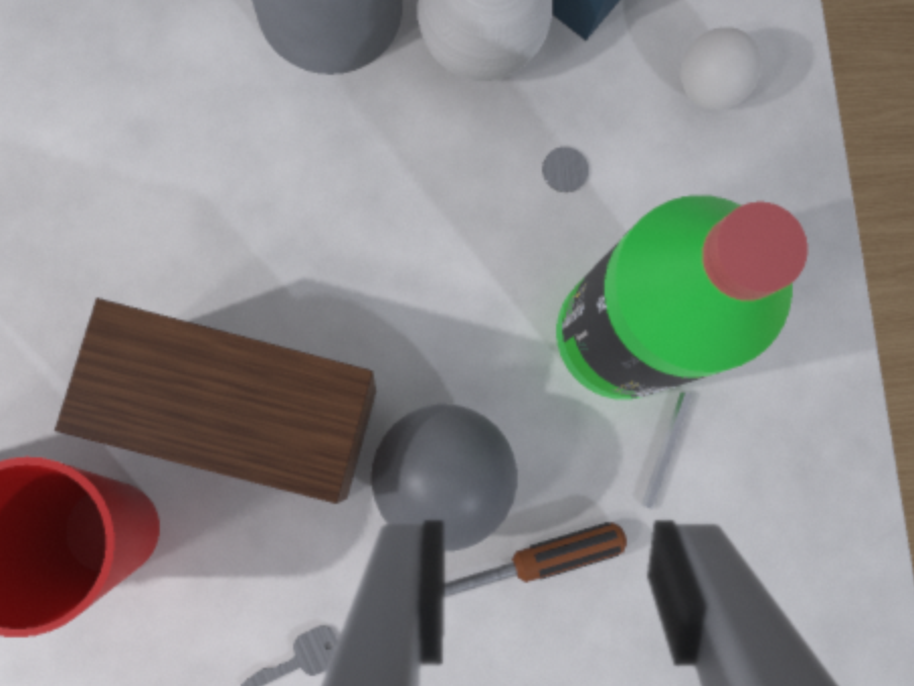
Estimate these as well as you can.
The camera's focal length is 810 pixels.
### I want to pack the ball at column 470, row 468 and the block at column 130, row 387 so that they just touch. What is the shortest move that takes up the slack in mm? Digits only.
8

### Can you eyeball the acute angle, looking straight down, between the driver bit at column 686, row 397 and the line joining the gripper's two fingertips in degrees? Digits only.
69

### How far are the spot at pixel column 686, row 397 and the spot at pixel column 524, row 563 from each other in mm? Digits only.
119

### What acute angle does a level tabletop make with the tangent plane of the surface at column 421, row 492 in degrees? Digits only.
24

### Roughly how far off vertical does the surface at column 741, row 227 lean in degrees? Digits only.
90

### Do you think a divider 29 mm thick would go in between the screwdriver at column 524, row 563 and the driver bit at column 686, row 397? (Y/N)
N

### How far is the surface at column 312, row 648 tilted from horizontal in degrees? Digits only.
0

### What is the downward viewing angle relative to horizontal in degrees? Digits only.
80

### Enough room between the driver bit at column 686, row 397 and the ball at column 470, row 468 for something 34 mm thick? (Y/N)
Y

